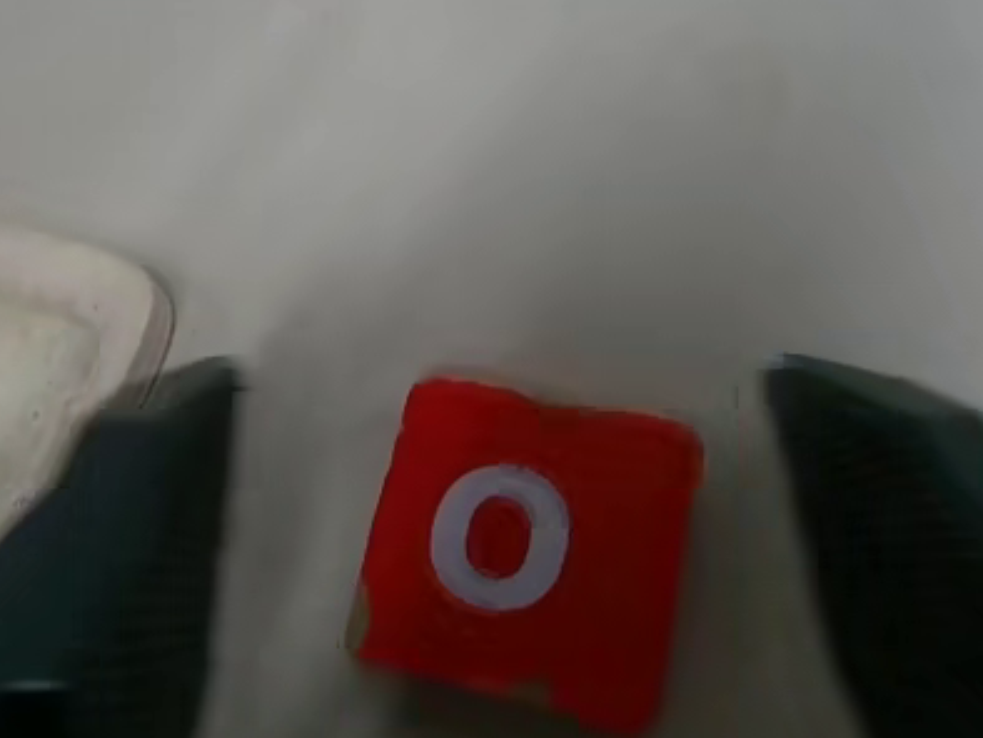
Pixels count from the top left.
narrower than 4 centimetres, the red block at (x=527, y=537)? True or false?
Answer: True.
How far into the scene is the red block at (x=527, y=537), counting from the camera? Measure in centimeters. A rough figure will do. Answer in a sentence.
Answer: Looking through the camera, the red block at (x=527, y=537) is about 9 centimetres away.
